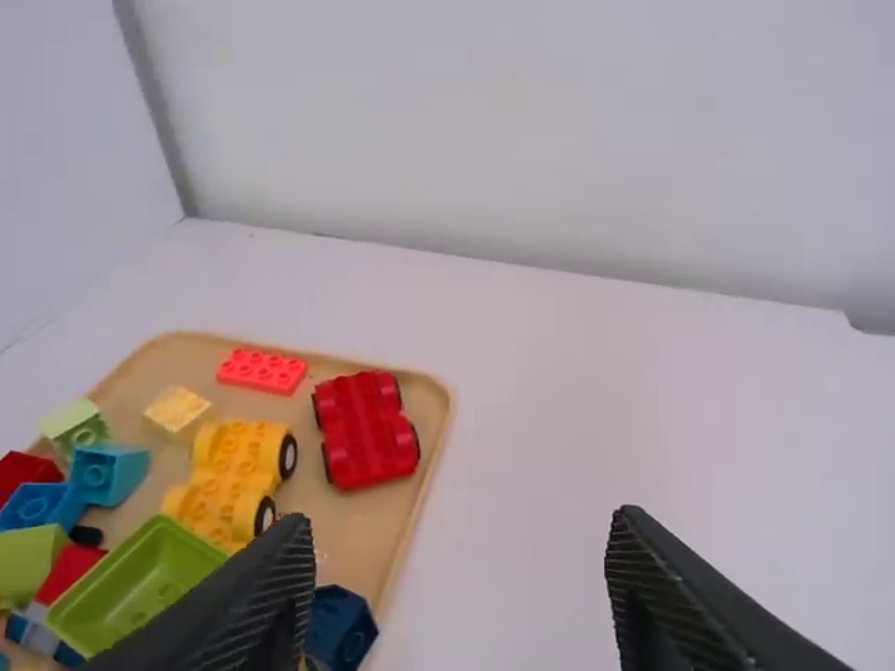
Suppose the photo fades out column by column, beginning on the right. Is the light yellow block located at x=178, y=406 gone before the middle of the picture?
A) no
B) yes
A
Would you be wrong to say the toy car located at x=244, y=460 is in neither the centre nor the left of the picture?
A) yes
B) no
A
